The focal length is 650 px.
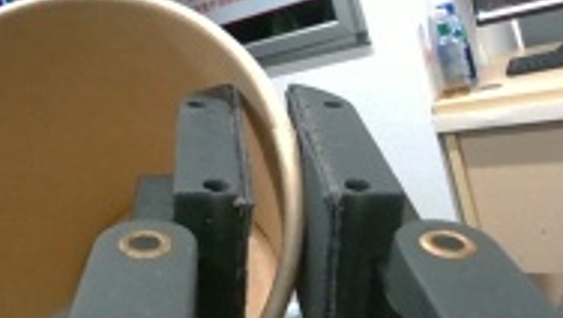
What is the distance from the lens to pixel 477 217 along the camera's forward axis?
1574 millimetres

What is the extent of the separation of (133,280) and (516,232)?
157.4cm

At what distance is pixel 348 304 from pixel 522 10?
71.71 inches

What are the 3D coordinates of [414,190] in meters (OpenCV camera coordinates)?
(0.308, 0.070, 1.596)

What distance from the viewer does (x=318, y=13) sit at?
1.57m

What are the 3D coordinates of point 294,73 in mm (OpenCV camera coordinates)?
(31, -220, 1668)

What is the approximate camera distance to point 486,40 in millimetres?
1847

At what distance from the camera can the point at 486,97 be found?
149.1cm

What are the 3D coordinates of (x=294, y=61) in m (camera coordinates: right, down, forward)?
(0.031, -0.249, 1.655)

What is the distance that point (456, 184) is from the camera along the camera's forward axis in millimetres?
1556

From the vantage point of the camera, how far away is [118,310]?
61 millimetres

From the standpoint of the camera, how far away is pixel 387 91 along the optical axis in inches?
61.07

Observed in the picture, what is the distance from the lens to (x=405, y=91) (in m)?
1.53

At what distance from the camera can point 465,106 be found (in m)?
1.50
